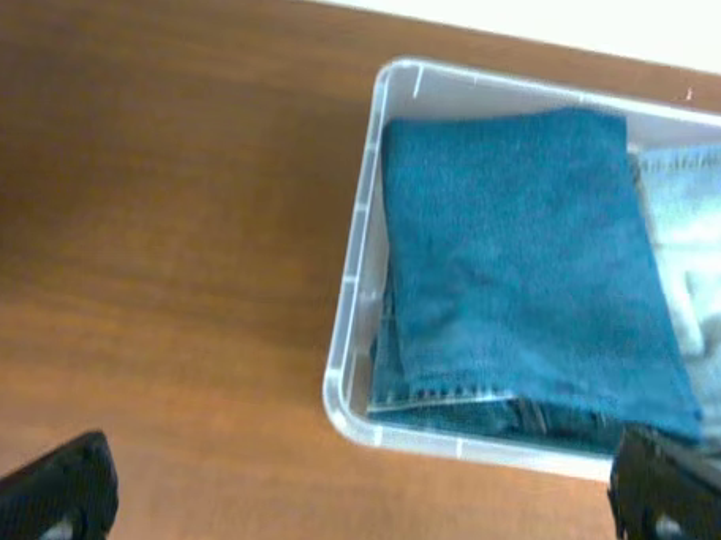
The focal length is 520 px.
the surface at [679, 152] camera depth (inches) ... 15.6
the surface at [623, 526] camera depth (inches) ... 3.6
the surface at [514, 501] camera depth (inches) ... 14.8
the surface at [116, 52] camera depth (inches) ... 21.3
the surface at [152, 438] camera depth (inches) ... 14.7
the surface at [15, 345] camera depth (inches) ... 15.6
